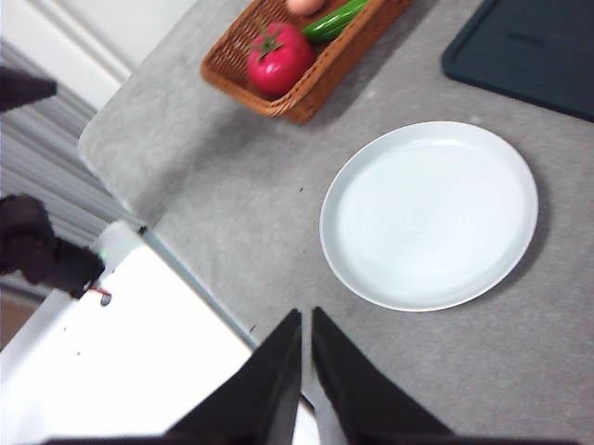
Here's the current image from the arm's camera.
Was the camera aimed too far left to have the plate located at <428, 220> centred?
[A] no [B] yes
B
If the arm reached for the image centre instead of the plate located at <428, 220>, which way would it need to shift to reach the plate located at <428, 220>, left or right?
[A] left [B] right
B
